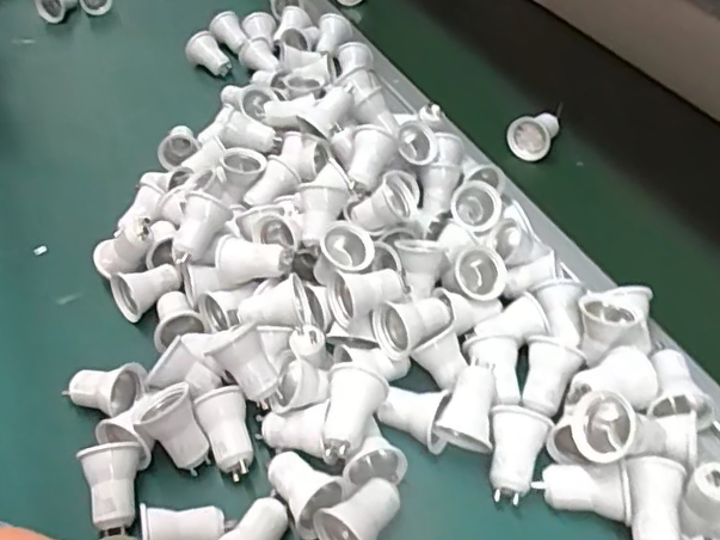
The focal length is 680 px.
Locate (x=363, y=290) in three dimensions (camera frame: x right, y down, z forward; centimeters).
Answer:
(0.2, 1.2, 40.4)

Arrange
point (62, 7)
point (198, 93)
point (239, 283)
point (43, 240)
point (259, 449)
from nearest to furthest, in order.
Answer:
point (259, 449) < point (239, 283) < point (43, 240) < point (198, 93) < point (62, 7)

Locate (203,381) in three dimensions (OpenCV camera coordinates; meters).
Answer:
(-0.094, 0.066, 0.407)

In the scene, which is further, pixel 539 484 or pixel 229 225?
pixel 229 225

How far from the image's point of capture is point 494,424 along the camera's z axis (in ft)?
1.22

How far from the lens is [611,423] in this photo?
1.156ft

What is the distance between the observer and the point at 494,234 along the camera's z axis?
468mm

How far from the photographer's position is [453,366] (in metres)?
0.39

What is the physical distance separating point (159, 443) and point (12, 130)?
408mm

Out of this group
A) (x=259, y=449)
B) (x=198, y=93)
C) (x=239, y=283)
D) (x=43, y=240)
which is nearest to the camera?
(x=259, y=449)

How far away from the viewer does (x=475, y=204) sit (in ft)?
1.63

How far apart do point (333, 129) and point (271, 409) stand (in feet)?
0.71

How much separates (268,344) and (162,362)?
61 millimetres

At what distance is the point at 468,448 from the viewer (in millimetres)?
384

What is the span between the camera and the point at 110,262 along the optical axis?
466mm

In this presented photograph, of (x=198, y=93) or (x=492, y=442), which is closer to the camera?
(x=492, y=442)

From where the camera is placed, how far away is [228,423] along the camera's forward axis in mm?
374

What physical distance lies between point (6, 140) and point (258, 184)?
0.967ft

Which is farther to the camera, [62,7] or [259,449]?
[62,7]

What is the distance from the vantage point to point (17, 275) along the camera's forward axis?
489 millimetres

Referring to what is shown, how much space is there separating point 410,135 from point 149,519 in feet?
1.00

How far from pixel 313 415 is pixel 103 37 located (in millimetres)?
537

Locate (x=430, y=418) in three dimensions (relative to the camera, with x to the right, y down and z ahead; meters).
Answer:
(0.038, 0.080, 0.378)
